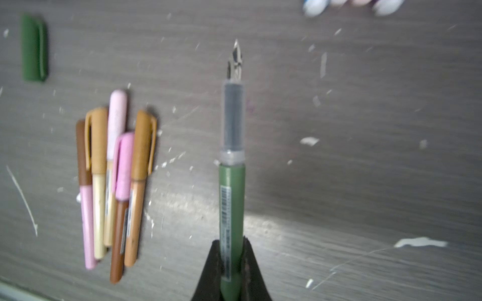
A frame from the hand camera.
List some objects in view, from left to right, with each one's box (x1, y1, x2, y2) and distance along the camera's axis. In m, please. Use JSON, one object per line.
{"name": "green pen cap", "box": [21, 14, 48, 82], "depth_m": 0.161}
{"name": "pink capped pen", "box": [76, 119, 97, 270], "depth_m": 0.159}
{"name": "brown capped pen", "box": [85, 107, 108, 260], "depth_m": 0.154}
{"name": "pink capped pen", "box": [103, 90, 128, 247], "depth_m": 0.150}
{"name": "pink capped pen", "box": [110, 132, 134, 284], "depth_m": 0.151}
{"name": "brown capped pen", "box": [124, 110, 157, 267], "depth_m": 0.148}

